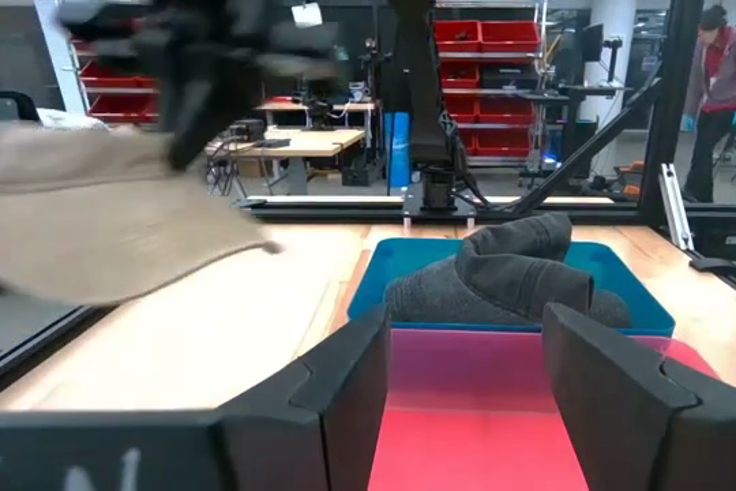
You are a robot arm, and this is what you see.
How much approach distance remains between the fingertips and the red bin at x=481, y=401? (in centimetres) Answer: 19.0cm.
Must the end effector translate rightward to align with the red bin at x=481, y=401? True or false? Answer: True.
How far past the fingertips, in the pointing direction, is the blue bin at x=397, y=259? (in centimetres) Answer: 38.4cm.
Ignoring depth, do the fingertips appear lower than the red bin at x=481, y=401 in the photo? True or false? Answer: False.
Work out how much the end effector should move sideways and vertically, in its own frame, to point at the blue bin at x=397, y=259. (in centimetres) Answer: Left 4.9cm, then down 13.2cm.
